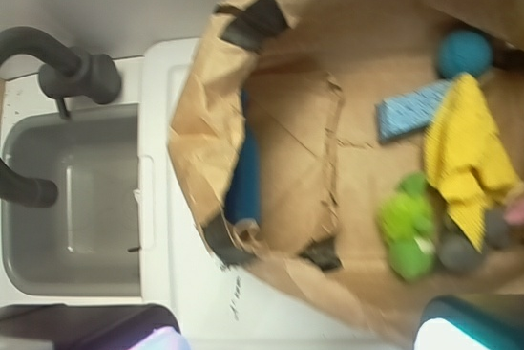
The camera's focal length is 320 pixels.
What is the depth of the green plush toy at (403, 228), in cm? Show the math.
Actual span ≈ 3.6 cm
Edge pixels: (382, 233), (433, 222)
Span in the image = √((433 - 382)² + (233 - 222)²) = 52 px
Distance = focal length · actual span / span in the image = 320 · 3.6 / 52 = 22.2 cm
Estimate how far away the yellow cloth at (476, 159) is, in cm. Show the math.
Actual span ≈ 5.5 cm
Edge pixels: (429, 180), (503, 148)
Span in the image = √((503 - 429)² + (180 - 148)²) = 81 px
Distance = focal length · actual span / span in the image = 320 · 5.5 / 81 = 21.7 cm
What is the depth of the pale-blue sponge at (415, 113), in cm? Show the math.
Actual span ≈ 2.8 cm
Edge pixels: (408, 93), (421, 128)
Span in the image = √((421 - 408)² + (128 - 93)²) = 37 px
Distance = focal length · actual span / span in the image = 320 · 2.8 / 37 = 24.2 cm
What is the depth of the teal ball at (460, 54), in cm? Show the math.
Actual span ≈ 4.0 cm
Edge pixels: (438, 54), (492, 54)
Span in the image = 492 - 438 = 54 px
Distance = focal length · actual span / span in the image = 320 · 4.0 / 54 = 23.7 cm
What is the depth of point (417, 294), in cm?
21.9
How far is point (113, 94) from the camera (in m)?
0.291
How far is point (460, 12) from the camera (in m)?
0.213
